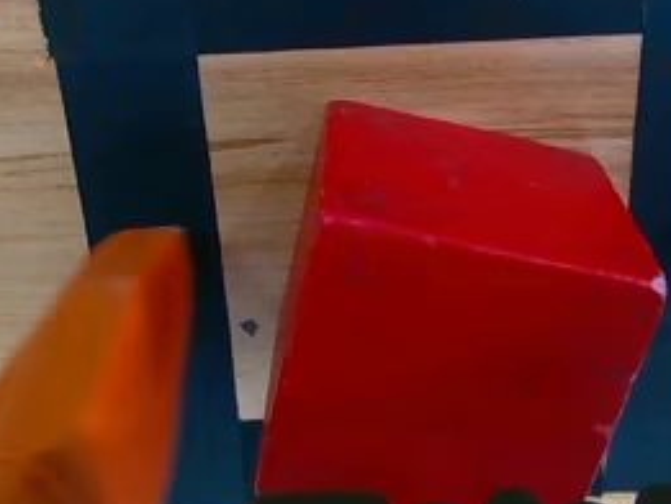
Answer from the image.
The spot at pixel (654, 299) lies at roughly 10.9cm from the camera.
Ranking the spot at pixel (134, 325) and the spot at pixel (659, 81) by depth, the farther comes out as the spot at pixel (659, 81).
Relative to the camera, the spot at pixel (152, 297) sits at a depth of 12.7cm.
The spot at pixel (147, 129) lies at roughly 14.7cm from the camera.
The spot at pixel (98, 492) lies at roughly 10.4cm from the camera.
The camera is separated from the spot at pixel (338, 297) by 11.0cm.
distance from the spot at pixel (134, 325) to the spot at pixel (152, 297) is roughly 0.8cm
